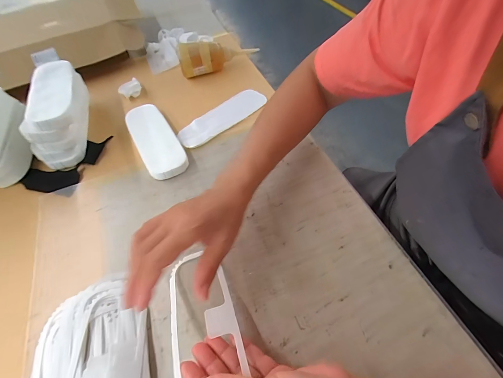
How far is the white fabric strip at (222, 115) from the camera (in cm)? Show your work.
Edge pixels: (181, 143), (261, 94)
Physical span ≈ 18.4 cm
Span in pixels = √((261 − 181)² + (143 − 94)²) = 94 px
Focal length ≈ 260 px
Distance from the camera = focal length × physical span ÷ span in pixels = 260 × 18.4 ÷ 94 = 50.9 cm
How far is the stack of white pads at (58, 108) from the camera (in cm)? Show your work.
Edge pixels: (61, 60), (53, 170)
Physical span ≈ 20.4 cm
Span in pixels = √((61 − 53)² + (170 − 60)²) = 110 px
Distance from the camera = focal length × physical span ÷ span in pixels = 260 × 20.4 ÷ 110 = 48.2 cm
